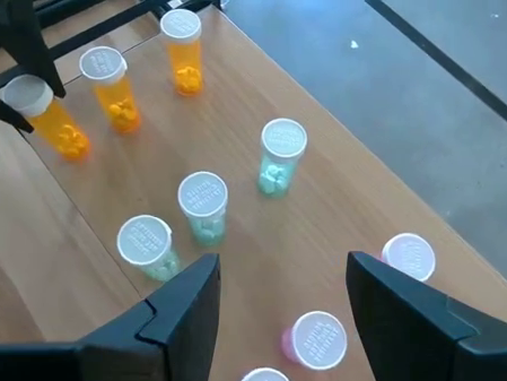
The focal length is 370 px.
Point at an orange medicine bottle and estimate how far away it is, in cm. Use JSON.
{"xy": [29, 100], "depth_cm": 21.5}
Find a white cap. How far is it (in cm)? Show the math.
Pixel: (409, 254)
Edges: (387, 242), (434, 266)
Size in the image = √((434 − 387)² + (266 − 242)²) = 53 px
Physical size ≈ 2.7 cm
Depth = focal length × physical size ÷ size in the image = 370 × 2.7 ÷ 53 = 18.8 cm
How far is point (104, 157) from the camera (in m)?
0.265
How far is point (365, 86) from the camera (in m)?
1.520
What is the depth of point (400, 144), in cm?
143.1
